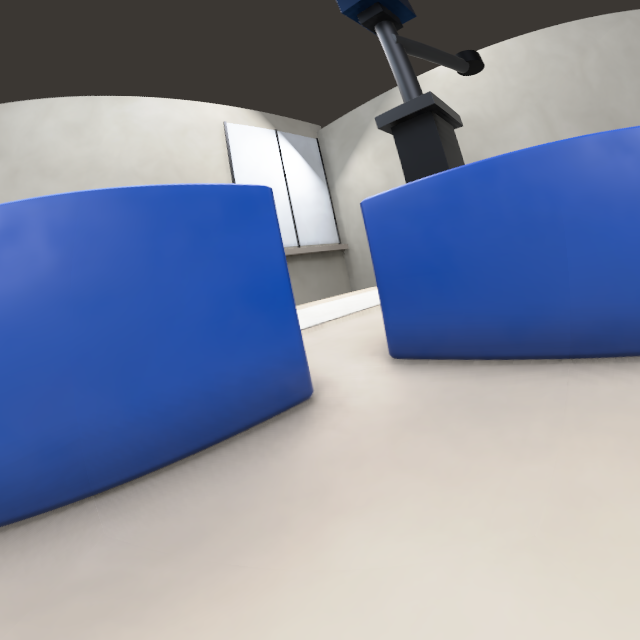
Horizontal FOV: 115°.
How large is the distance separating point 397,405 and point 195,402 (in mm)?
113

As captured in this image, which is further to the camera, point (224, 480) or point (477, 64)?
point (477, 64)

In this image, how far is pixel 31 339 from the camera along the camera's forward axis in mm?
101

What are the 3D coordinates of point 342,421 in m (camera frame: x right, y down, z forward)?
(0.013, 0.056, 0.171)

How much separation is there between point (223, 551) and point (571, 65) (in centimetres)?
278.4

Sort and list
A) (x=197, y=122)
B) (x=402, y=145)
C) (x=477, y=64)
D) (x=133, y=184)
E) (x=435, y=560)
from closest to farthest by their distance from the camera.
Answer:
1. (x=435, y=560)
2. (x=402, y=145)
3. (x=477, y=64)
4. (x=133, y=184)
5. (x=197, y=122)

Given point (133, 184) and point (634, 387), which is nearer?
point (634, 387)

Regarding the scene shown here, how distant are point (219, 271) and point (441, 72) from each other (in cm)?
282.4

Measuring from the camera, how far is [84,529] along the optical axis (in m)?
0.088

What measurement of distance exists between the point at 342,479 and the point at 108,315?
0.128 meters

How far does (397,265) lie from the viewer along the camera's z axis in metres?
0.244

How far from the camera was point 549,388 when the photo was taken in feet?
0.456

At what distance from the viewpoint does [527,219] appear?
0.164 m

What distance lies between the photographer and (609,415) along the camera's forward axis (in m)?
0.094

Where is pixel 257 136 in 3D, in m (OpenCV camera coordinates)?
(-0.549, -1.612, 2.445)

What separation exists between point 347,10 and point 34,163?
200.3cm

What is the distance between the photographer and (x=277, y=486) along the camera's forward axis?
11.8 cm

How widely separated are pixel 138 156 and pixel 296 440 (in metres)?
2.351

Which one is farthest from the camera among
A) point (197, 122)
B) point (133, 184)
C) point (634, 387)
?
point (197, 122)

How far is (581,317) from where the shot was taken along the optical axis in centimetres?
15.1

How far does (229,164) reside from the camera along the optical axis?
2.263 metres

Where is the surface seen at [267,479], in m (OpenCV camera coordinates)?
(-0.023, 0.069, 0.124)

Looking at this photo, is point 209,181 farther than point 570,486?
Yes
